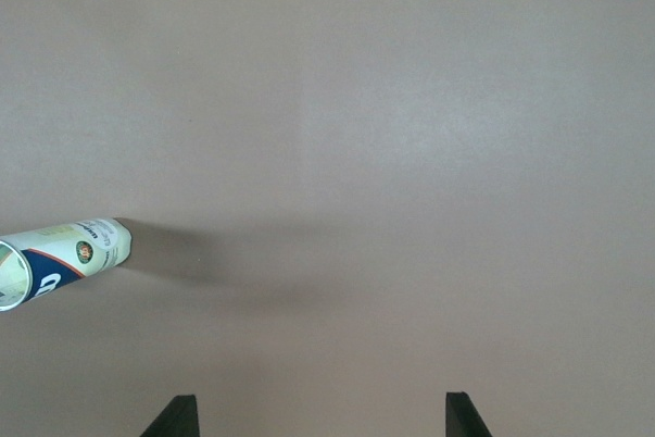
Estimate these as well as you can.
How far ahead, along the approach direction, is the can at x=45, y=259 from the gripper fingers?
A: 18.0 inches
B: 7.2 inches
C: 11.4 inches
C: 11.4 inches
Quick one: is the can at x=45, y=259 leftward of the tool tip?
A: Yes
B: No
A: Yes
